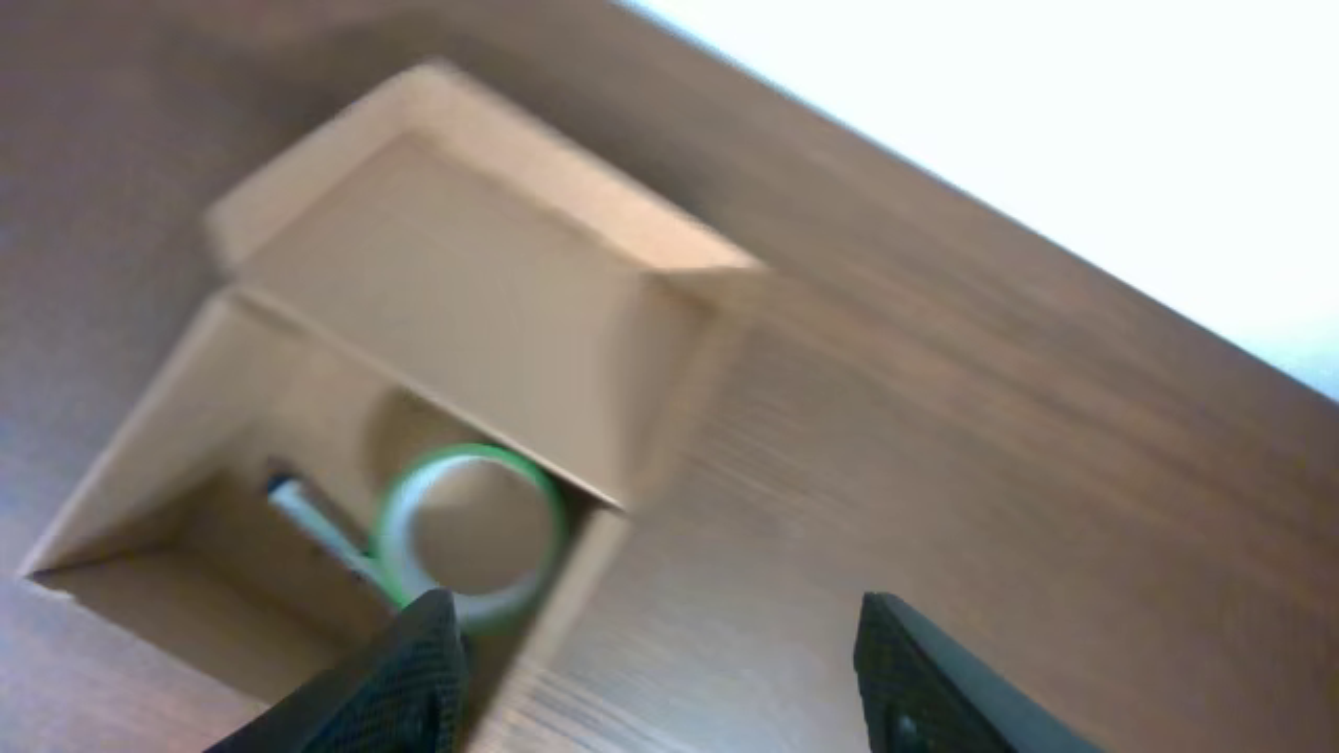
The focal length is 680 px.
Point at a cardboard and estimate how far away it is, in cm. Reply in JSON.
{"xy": [475, 295], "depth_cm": 32.9}
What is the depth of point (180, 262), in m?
0.374
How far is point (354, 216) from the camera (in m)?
0.323
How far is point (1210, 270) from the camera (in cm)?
41.4
